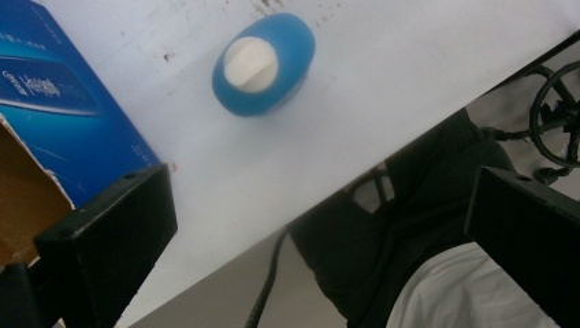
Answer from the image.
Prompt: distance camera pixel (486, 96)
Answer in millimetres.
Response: roughly 971 millimetres

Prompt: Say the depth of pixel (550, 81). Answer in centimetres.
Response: roughly 82.9 centimetres

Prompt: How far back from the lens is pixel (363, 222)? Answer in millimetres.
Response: roughly 551 millimetres

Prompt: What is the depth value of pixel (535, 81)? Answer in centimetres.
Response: roughly 96.4 centimetres

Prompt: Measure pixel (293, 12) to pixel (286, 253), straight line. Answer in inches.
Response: roughly 37.3 inches

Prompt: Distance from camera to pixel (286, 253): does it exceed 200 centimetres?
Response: no

